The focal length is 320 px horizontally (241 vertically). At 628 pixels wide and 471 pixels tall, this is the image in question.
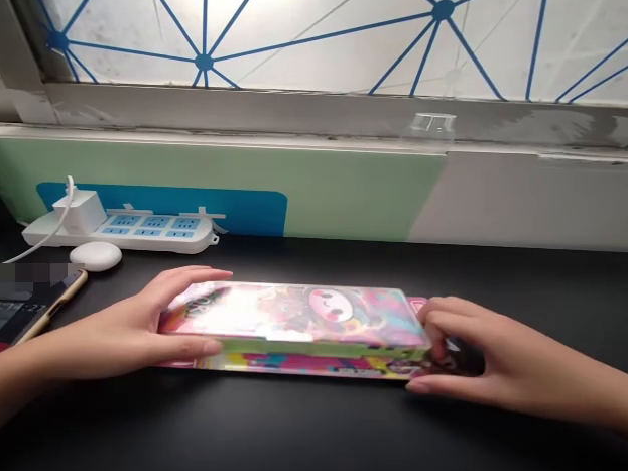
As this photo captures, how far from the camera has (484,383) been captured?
255 millimetres

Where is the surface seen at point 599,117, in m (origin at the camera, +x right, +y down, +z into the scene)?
(0.361, -0.204, 0.464)

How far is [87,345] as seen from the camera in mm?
194

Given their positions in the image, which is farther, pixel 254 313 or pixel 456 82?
pixel 456 82

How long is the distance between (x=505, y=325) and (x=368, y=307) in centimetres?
10.1

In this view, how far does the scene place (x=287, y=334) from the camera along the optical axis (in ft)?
0.880

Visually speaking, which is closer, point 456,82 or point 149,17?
point 149,17

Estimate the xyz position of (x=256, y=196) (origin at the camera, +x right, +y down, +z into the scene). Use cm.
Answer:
(-8.2, -7.2, 43.3)

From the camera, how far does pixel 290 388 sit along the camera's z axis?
269 millimetres

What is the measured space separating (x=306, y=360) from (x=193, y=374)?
0.317 ft

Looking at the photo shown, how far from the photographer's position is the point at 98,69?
340mm

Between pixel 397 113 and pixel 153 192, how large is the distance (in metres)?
0.358

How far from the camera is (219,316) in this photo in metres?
0.273

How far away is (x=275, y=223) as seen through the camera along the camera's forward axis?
465mm

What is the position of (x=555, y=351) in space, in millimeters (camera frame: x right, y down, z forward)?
(165, 106, 261)

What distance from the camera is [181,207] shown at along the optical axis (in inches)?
17.02

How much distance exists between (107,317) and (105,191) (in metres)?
0.276

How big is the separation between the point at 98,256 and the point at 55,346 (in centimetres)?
18.6

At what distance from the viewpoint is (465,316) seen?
28.2cm

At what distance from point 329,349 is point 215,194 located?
0.291m
